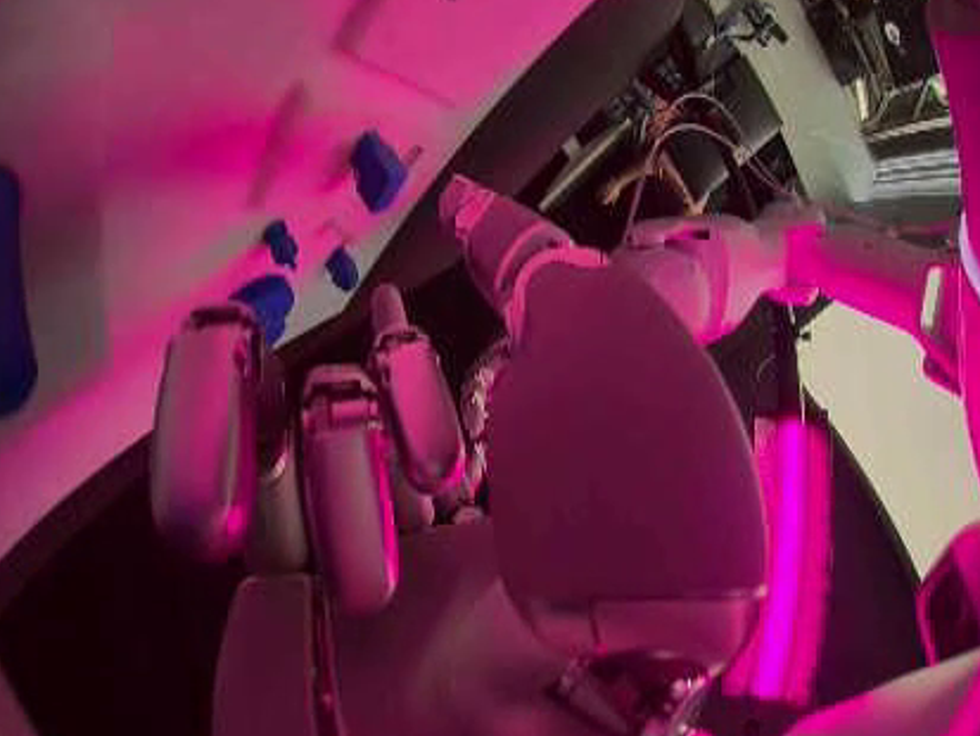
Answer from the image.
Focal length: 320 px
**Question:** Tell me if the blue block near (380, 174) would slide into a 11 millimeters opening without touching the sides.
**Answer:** no

